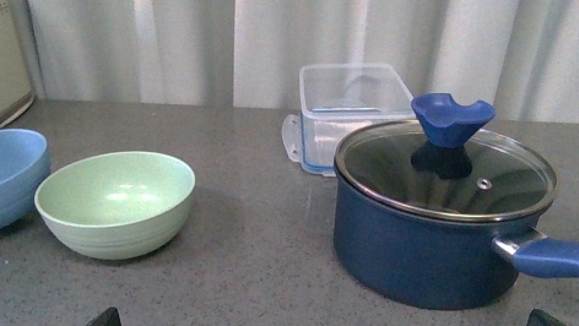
Input: If the robot turns its camera a little to the left, does the green bowl at (x=114, y=205) move toward the middle of the view?
1: yes 2: no
Output: 1
Input: Were the photo reflected across its vertical midline, where would the green bowl at (x=114, y=205) end up, right or left?
1: right 2: left
Output: 1
